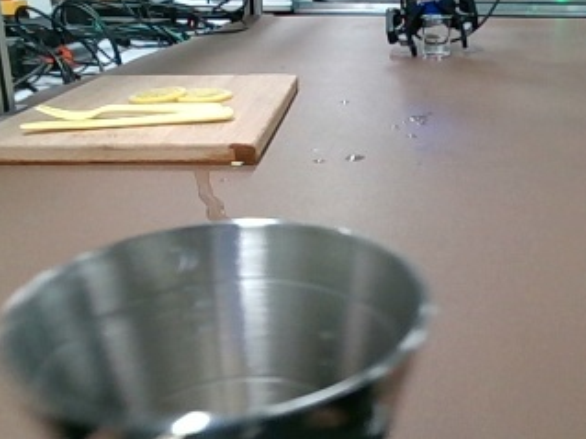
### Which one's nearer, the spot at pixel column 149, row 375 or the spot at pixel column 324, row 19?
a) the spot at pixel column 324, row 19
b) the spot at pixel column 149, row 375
b

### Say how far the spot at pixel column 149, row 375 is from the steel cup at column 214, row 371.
14 mm

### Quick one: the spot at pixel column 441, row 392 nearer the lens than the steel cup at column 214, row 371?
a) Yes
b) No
b

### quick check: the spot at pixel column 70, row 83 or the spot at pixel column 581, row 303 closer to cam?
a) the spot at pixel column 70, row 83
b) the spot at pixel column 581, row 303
b

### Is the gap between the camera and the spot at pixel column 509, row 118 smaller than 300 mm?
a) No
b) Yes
a

